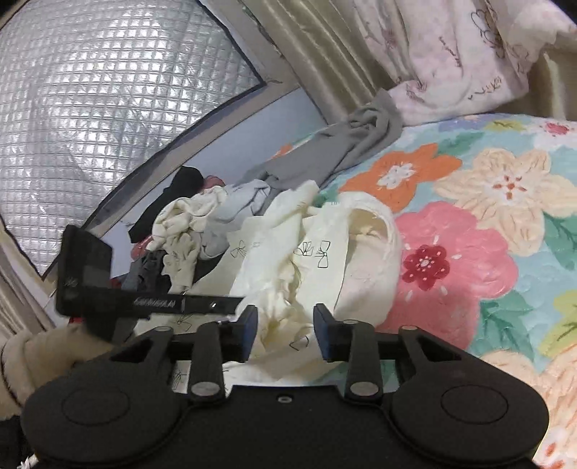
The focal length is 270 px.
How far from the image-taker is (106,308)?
0.631 feet

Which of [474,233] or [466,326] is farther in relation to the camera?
[474,233]

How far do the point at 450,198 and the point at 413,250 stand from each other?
8.2 cm

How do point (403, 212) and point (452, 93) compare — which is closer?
point (403, 212)

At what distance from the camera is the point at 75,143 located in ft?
2.739

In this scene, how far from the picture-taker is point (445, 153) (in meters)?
0.307

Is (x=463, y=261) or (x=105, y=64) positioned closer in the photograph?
(x=463, y=261)

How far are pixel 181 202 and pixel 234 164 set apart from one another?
1.950ft

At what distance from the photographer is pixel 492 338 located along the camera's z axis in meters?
0.131

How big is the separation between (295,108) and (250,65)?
11.96 inches

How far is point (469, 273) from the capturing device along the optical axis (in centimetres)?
17.5

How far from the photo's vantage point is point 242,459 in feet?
0.123

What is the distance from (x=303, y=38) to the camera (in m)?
0.820

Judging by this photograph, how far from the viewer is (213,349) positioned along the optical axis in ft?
0.253

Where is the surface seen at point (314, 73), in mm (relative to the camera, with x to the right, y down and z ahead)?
(122, -697, 883)

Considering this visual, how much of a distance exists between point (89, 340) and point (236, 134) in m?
1.088

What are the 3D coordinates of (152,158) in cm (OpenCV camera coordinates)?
(-55.5, -39.1, 99.3)

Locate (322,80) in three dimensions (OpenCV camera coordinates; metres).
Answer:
(0.153, -0.670, 0.902)

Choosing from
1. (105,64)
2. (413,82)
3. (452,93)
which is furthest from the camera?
(105,64)

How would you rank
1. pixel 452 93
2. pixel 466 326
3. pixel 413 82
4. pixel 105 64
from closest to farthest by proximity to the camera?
pixel 466 326
pixel 452 93
pixel 413 82
pixel 105 64

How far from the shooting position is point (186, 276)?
475mm

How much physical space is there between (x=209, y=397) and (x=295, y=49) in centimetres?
113.7

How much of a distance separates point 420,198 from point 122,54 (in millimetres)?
1303
